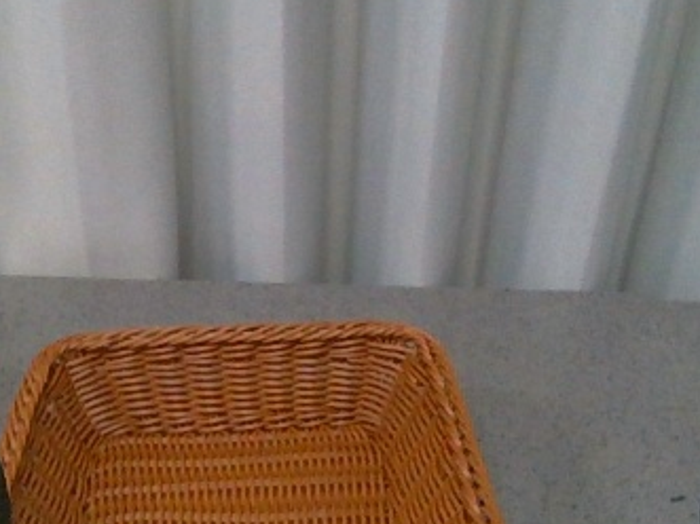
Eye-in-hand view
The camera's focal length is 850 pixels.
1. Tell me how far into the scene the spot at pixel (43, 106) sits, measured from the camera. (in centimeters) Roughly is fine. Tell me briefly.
The depth of the spot at pixel (43, 106) is 62 cm.
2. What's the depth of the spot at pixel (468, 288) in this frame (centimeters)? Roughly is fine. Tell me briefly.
The camera sees the spot at pixel (468, 288) at a depth of 72 cm.
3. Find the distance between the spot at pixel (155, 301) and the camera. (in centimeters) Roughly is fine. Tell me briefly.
The spot at pixel (155, 301) appears at a camera distance of 68 cm.
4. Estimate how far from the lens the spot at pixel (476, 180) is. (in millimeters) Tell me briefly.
From the lens, the spot at pixel (476, 180) is about 712 mm away.
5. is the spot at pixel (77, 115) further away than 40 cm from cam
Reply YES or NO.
YES
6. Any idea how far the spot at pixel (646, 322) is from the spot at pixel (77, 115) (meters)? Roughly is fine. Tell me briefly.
The distance from the spot at pixel (646, 322) to the spot at pixel (77, 115) is 0.47 m.
